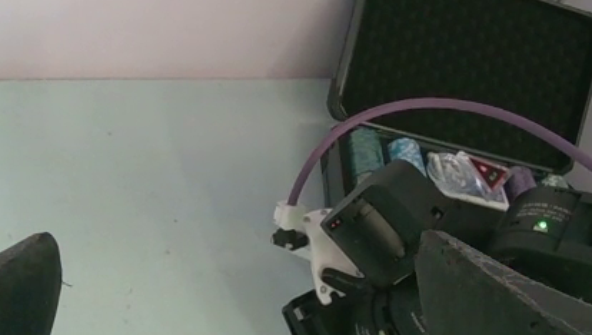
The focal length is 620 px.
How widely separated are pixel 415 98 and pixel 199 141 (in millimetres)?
270

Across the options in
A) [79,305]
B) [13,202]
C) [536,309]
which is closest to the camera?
[536,309]

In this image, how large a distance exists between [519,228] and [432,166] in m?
0.389

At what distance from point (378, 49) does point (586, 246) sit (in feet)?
1.521

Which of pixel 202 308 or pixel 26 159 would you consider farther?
pixel 26 159

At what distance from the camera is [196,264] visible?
0.590m

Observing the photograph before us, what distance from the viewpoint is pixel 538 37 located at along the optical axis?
791 mm

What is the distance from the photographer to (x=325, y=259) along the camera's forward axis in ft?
1.477

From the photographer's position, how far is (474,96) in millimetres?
782

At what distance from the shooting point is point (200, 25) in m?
0.727

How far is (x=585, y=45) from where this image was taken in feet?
2.654

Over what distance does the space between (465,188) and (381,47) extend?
19.0cm

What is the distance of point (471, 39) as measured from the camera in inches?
30.26

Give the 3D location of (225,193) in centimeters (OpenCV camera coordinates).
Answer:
(-7.8, 2.9, 66.4)

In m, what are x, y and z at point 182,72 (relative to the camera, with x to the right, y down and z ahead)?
(-0.145, -0.120, 0.767)

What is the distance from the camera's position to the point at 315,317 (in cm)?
44.6

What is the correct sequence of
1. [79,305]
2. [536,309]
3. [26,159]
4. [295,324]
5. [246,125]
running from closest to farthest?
[536,309] < [295,324] < [79,305] < [26,159] < [246,125]

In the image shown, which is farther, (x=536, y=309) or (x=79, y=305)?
(x=79, y=305)

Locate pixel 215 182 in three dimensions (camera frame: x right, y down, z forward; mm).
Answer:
(-90, 16, 671)

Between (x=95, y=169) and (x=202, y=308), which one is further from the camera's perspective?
(x=95, y=169)

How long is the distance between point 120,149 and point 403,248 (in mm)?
383

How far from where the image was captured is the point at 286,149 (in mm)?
748

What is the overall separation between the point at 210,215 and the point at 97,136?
15.1cm
